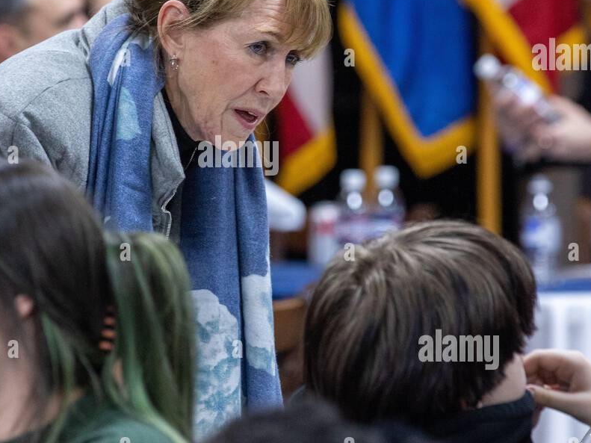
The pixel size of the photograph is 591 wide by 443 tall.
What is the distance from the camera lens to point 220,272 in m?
2.28

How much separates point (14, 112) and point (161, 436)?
27.7 inches

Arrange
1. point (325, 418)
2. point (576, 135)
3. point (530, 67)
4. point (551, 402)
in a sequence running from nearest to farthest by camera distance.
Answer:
point (325, 418), point (551, 402), point (576, 135), point (530, 67)

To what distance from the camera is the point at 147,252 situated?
5.18 ft

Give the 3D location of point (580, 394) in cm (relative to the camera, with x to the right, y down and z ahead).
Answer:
(45, 27, 212)

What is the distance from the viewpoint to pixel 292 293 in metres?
4.04

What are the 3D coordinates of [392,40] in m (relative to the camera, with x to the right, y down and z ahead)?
(0.38, -0.71, 5.18)

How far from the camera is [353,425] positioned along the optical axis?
1367 millimetres

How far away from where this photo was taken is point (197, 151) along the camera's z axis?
2.30m

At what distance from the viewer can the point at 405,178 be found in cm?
552

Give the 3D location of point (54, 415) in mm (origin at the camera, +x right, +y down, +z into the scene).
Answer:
(-280, 226, 1532)

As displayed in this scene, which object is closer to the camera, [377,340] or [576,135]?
[377,340]

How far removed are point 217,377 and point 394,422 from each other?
0.64m

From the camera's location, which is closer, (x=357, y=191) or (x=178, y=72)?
(x=178, y=72)

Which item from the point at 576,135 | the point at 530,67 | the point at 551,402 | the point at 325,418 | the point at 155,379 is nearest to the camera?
the point at 325,418

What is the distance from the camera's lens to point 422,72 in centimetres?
521

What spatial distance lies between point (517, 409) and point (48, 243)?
67cm

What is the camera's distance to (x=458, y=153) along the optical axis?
198 inches

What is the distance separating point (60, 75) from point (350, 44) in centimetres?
319

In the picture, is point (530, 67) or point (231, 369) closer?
point (231, 369)

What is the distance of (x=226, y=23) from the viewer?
83.4 inches

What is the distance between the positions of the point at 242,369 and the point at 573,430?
4.64 feet

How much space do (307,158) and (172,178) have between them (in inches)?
124
